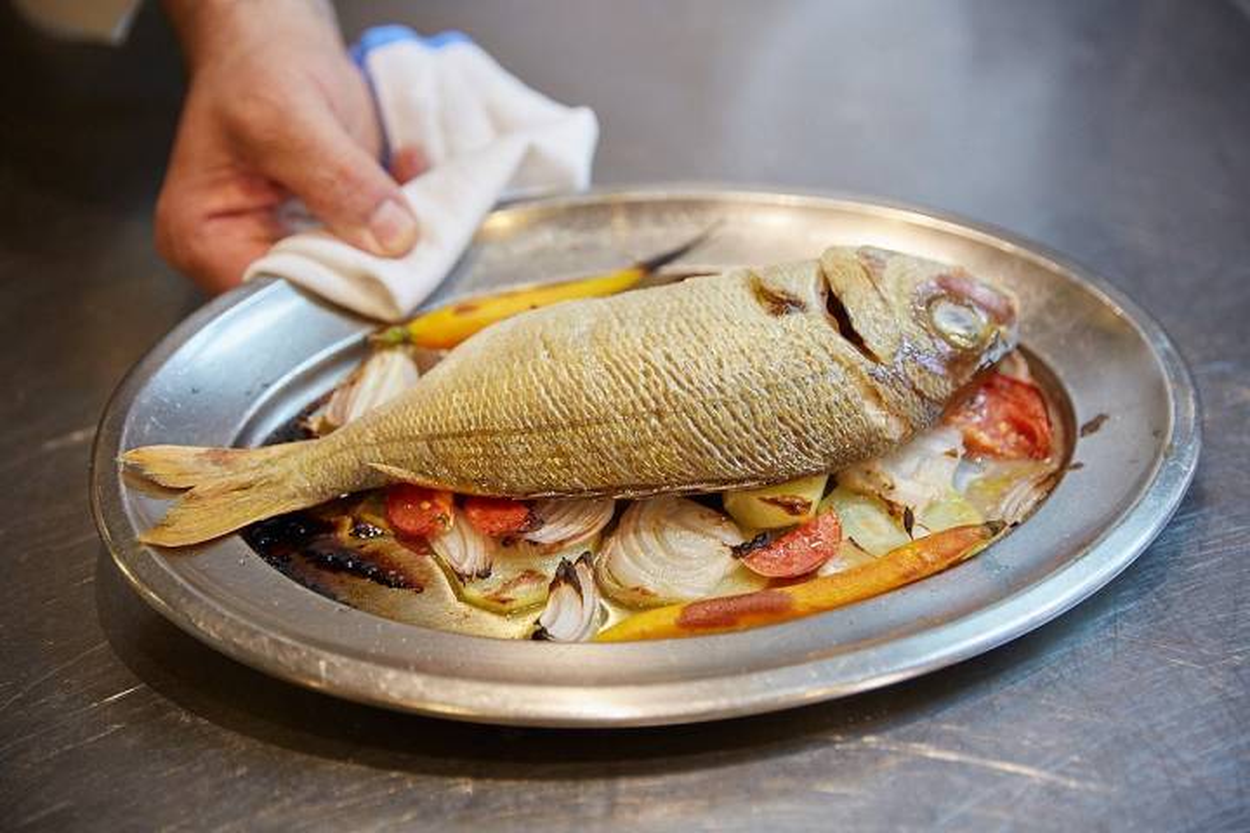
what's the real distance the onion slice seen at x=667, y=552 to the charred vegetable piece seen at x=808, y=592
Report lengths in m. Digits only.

0.053

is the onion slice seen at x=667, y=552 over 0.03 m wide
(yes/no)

Yes

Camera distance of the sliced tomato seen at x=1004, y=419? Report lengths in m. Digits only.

0.631

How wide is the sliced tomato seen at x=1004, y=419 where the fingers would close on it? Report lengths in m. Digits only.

0.037

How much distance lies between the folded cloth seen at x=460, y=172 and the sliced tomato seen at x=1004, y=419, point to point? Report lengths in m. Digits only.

0.261

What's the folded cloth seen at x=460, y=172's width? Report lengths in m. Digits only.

0.133

